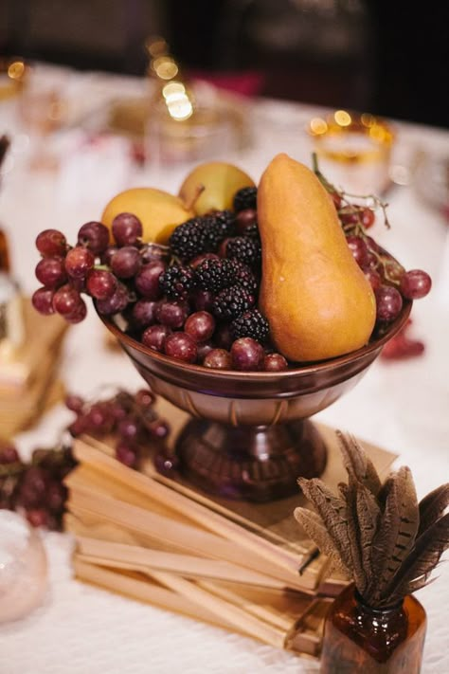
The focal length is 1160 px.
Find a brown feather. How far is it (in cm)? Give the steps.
Position in the image: (394, 531)
Opposite edges: (377, 598), (409, 469)
Apparent size = sqrt((409 - 377)**2 + (598 - 469)**2) = 133 px
Real size ~ 7.8 cm
Distance = focal length * real size / apparent size = 1160 * 7.8 / 133 = 68.0 cm
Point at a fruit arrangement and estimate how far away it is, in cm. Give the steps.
Position in the image: (234, 267)
Opposite edges: (38, 264), (430, 279)
Apparent size = sqrt((430 - 38)**2 + (279 - 264)**2) = 392 px
Real size ~ 25.5 cm
Distance = focal length * real size / apparent size = 1160 * 25.5 / 392 = 75.5 cm
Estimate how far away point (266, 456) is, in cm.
81.6
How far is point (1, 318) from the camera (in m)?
1.010
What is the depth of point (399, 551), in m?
0.683
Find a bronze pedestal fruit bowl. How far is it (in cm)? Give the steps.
Position in the image: (251, 415)
Opposite edges: (186, 424), (365, 373)
Apparent size = sqrt((365 - 186)**2 + (424 - 373)**2) = 186 px
Real size ~ 12.4 cm
Distance = focal length * real size / apparent size = 1160 * 12.4 / 186 = 77.3 cm
